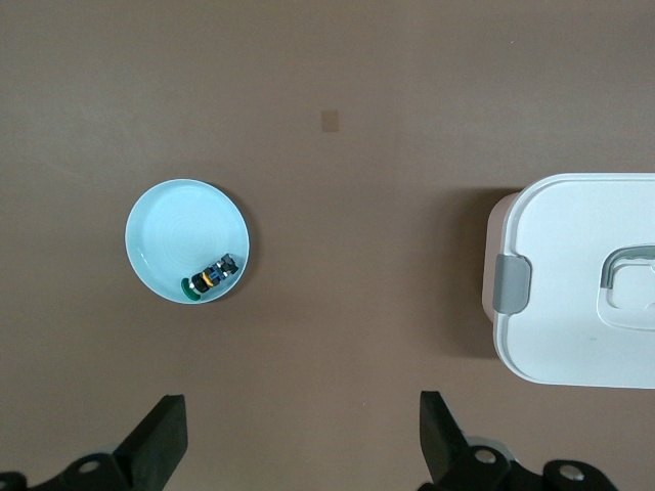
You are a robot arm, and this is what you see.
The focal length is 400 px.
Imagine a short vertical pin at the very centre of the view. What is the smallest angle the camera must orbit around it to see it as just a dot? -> 9 degrees.
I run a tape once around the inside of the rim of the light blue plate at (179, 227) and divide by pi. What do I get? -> 0.174 metres.
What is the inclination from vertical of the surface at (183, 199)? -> 88 degrees.
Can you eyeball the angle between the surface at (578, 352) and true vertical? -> 90 degrees.
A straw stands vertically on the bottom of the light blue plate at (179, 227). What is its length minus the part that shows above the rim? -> 0.016 metres.
